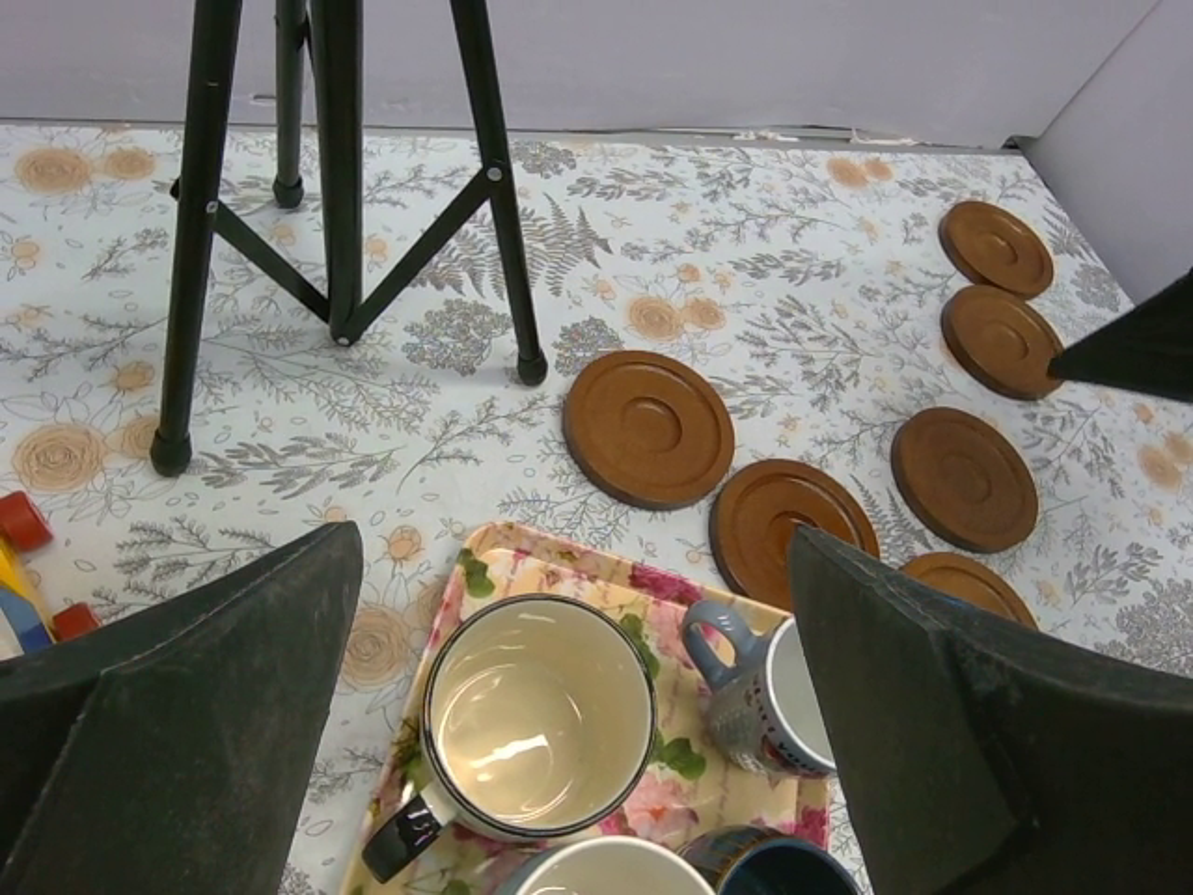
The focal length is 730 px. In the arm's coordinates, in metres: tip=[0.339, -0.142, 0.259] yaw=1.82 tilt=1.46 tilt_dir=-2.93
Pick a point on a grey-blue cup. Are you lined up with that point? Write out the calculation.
Grey-blue cup: pixel (765, 718)
Going straight down, the gripper lands at: (443, 749)
Error right in the picture: about 0.125 m
Error up in the picture: about 0.006 m
Picture right, in the arm's axes = (cos(yaw), sin(yaw)) = (cos(1.82), sin(1.82)) = (-0.247, 0.969)
Picture up, in the arm's axes = (-sin(yaw), cos(yaw)) = (-0.969, -0.247)
Move = error right * picture right + error up * picture up = 0.125 * (-0.247, 0.969) + 0.006 * (-0.969, -0.247) = (-0.037, 0.120) m
Goal = tip + move = (0.339, -0.142) + (-0.037, 0.120) = (0.302, -0.022) m
Length of the move = sqrt((-0.037)^2 + 0.120^2) = 0.126 m
Lined up (within 0.02 m)? 0.126 >= 0.02, so no
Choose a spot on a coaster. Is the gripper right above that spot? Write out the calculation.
Coaster: pixel (647, 429)
Going straight down, the gripper lands at: (443, 749)
Error right in the picture: about 0.106 m
Error up in the picture: about 0.194 m
Picture right, in the arm's axes = (cos(yaw), sin(yaw)) = (cos(1.82), sin(1.82)) = (-0.247, 0.969)
Picture up, in the arm's axes = (-sin(yaw), cos(yaw)) = (-0.969, -0.247)
Move = error right * picture right + error up * picture up = 0.106 * (-0.247, 0.969) + 0.194 * (-0.969, -0.247) = (-0.214, 0.055) m
Goal = tip + move = (0.339, -0.142) + (-0.214, 0.055) = (0.125, -0.087) m
Length of the move = sqrt((-0.214)^2 + 0.055^2) = 0.221 m
Lined up (within 0.02 m)? 0.221 >= 0.02, so no
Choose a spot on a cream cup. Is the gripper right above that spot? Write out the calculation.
Cream cup: pixel (535, 735)
Going straight down, the gripper lands at: (443, 749)
Error right in the picture: about 0.044 m
Error up in the picture: about 0.010 m
Picture right, in the arm's axes = (cos(yaw), sin(yaw)) = (cos(1.82), sin(1.82)) = (-0.247, 0.969)
Picture up, in the arm's axes = (-sin(yaw), cos(yaw)) = (-0.969, -0.247)
Move = error right * picture right + error up * picture up = 0.044 * (-0.247, 0.969) + 0.010 * (-0.969, -0.247) = (-0.021, 0.040) m
Goal = tip + move = (0.339, -0.142) + (-0.021, 0.040) = (0.318, -0.102) m
Length of the move = sqrt((-0.021)^2 + 0.040^2) = 0.045 m
Lined up (within 0.02 m)? 0.045 >= 0.02, so no
